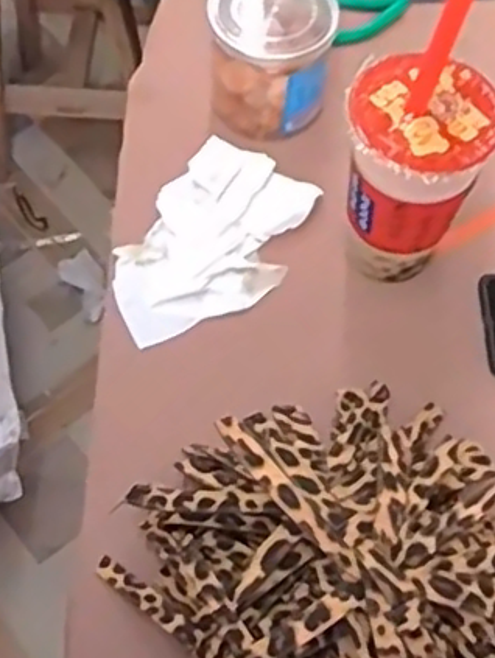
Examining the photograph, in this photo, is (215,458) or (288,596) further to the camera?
(215,458)

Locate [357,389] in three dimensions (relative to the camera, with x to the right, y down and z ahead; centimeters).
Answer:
(6.8, 3.8, 54.9)

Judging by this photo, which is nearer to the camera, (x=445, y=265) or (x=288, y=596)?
(x=288, y=596)

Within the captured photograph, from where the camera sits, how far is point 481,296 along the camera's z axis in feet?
1.923

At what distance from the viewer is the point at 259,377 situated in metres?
0.572

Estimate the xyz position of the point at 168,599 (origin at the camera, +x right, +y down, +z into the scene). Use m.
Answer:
(-0.042, 0.144, 0.471)

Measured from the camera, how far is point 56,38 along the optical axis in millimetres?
1611

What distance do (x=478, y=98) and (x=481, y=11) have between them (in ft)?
0.810

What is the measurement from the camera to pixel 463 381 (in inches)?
22.11

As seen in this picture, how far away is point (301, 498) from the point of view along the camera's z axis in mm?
430

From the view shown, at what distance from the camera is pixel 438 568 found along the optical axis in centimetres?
44.2

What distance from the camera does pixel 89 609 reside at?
18.83 inches

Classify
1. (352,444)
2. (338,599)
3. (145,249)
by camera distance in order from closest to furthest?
1. (338,599)
2. (352,444)
3. (145,249)

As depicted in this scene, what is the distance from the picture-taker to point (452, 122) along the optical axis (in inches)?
19.39

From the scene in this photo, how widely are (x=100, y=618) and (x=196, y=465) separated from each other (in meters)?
0.100

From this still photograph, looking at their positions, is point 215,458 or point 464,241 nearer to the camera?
point 215,458

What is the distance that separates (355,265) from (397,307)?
4.0 cm

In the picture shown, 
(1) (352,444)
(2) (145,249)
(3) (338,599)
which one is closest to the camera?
(3) (338,599)

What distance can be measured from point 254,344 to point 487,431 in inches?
6.16

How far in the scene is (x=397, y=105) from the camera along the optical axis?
49.7cm

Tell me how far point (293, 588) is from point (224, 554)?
4.4cm

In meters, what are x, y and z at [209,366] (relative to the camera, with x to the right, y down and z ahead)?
(-0.024, 0.024, 0.568)

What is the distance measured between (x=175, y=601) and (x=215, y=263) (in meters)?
0.221
